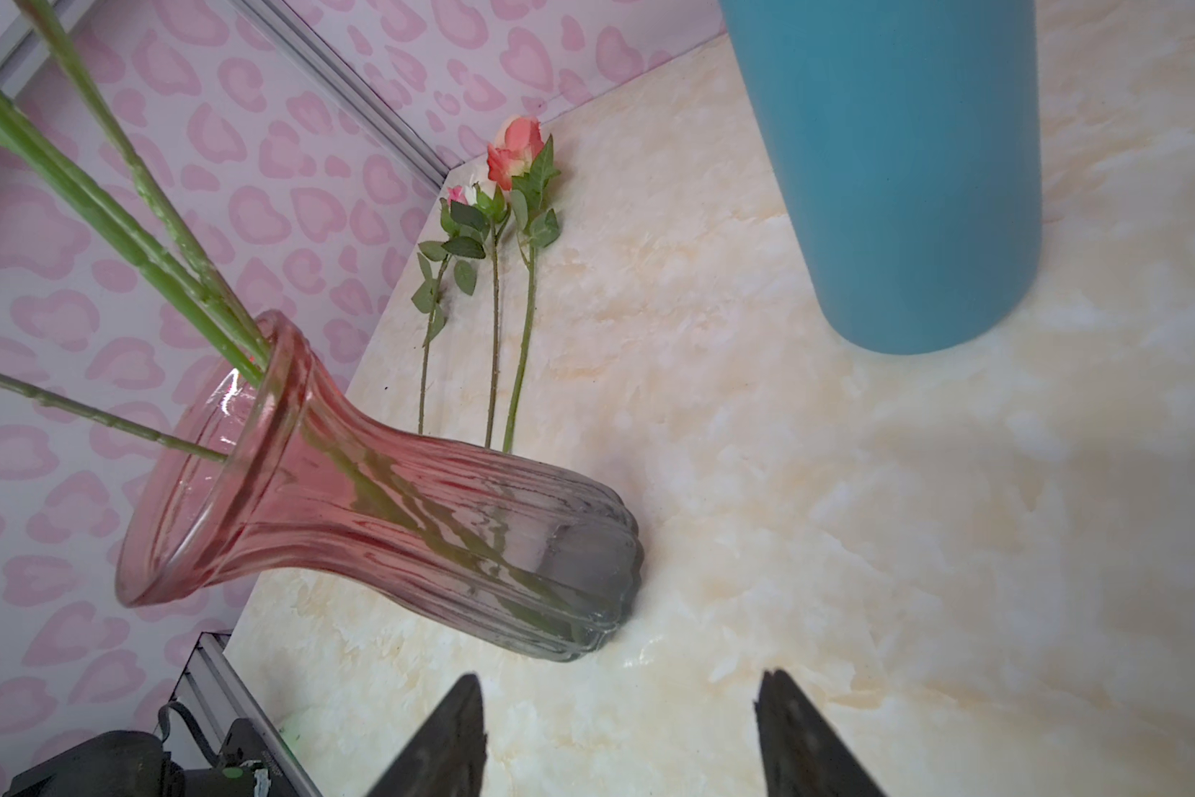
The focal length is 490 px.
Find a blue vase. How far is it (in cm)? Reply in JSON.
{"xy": [889, 80], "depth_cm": 14.2}
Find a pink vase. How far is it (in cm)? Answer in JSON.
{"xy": [489, 539], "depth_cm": 22.5}
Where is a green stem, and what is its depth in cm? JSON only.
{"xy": [528, 257], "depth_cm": 52.8}
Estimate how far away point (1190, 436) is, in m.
0.182
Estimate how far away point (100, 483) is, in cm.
56.4
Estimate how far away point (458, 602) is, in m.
0.220
